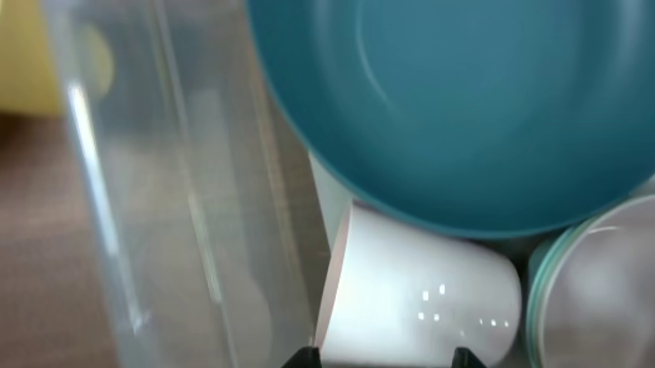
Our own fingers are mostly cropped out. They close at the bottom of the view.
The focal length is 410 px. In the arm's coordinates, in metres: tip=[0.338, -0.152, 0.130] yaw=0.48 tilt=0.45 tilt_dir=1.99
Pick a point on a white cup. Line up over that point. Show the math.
White cup: pixel (422, 297)
Spot straight below the gripper: (381, 308)
Gap right in the picture ≈ 0.017 m
Gap up in the picture ≈ 0.004 m
Picture right, in the arm's axes = (cos(yaw), sin(yaw)) = (cos(0.48), sin(0.48)) = (0.887, 0.462)
Picture up, in the arm's axes = (-sin(yaw), cos(yaw)) = (-0.462, 0.887)
Move = gap right · picture right + gap up · picture up = 0.017 · (0.887, 0.462) + 0.004 · (-0.462, 0.887) = (0.013, 0.011) m
Goal = tip + move = (0.338, -0.152) + (0.013, 0.011) = (0.351, -0.141) m
Distance to move = √(0.013² + 0.011²) = 0.017 m
Lined up already (within 0.02 m)? 0.017 < 0.02, so yes
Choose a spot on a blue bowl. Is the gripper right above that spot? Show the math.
Blue bowl: pixel (492, 110)
Spot straight below the gripper: (381, 308)
Gap right in the picture ≈ 0.059 m
Gap up in the picture ≈ 0.094 m
Picture right, in the arm's axes = (cos(yaw), sin(yaw)) = (cos(0.48), sin(0.48)) = (0.887, 0.462)
Picture up, in the arm's axes = (-sin(yaw), cos(yaw)) = (-0.462, 0.887)
Move = gap right · picture right + gap up · picture up = 0.059 · (0.887, 0.462) + 0.094 · (-0.462, 0.887) = (0.009, 0.111) m
Goal = tip + move = (0.338, -0.152) + (0.009, 0.111) = (0.347, -0.041) m
Distance to move = √(0.009² + 0.111²) = 0.111 m
Lined up (within 0.02 m)? 0.111 ≥ 0.02, so no
